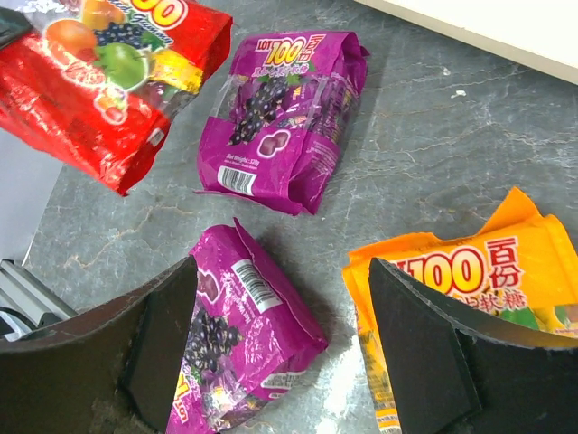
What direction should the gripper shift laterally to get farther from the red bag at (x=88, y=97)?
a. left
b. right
b.

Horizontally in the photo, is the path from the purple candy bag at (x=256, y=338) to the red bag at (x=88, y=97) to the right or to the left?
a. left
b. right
a.

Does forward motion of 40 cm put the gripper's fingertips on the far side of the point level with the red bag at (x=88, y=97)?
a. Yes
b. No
a.

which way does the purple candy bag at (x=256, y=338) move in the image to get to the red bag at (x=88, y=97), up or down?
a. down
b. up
b.

